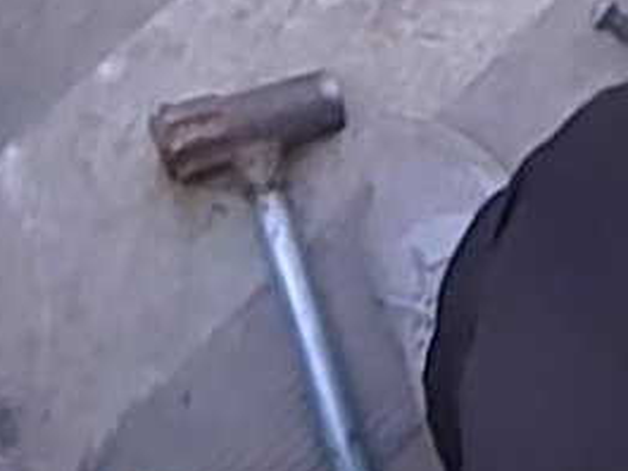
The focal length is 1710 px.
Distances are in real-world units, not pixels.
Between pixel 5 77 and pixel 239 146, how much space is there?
13.9cm

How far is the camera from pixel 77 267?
0.92m

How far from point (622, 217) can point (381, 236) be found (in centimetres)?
43.7

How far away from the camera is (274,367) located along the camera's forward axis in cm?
90.0

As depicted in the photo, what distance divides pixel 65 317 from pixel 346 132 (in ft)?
0.58

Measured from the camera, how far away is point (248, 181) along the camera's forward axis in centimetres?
90.6

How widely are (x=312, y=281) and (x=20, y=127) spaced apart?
180 millimetres

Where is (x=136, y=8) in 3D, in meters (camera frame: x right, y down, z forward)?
(-0.097, -0.125, 0.952)

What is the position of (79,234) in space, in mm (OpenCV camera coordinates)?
(-123, -1, 921)

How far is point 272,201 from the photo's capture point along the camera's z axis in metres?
0.91

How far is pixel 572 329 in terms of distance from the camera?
472mm

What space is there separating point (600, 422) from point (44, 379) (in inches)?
19.74

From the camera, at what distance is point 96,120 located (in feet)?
3.07

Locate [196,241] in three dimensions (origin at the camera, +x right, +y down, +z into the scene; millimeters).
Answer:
(-62, 3, 921)

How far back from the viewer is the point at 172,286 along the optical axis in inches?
36.07

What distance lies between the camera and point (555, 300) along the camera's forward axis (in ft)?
1.57

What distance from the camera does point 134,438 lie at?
2.974 feet

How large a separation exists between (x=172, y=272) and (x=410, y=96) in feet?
0.53
